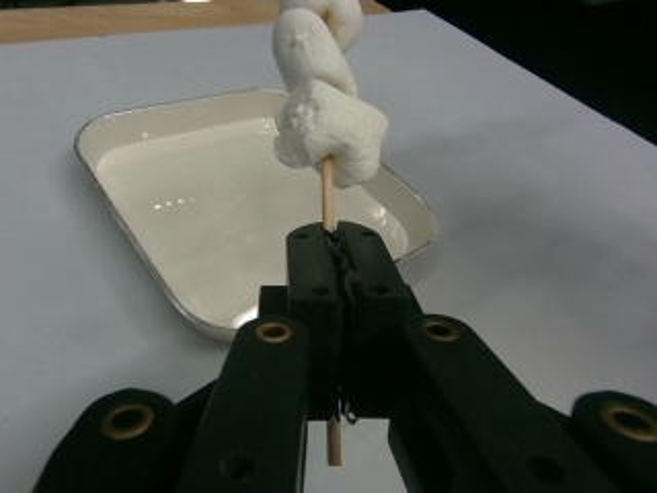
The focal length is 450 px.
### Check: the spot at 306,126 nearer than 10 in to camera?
yes

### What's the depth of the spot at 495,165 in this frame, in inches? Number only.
13.4

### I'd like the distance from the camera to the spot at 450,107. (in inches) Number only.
15.2

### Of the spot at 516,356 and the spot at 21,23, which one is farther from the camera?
spot at 21,23

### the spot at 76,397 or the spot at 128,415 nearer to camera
spot at 128,415

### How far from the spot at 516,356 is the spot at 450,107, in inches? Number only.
9.3

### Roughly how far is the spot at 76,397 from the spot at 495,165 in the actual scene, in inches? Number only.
12.1

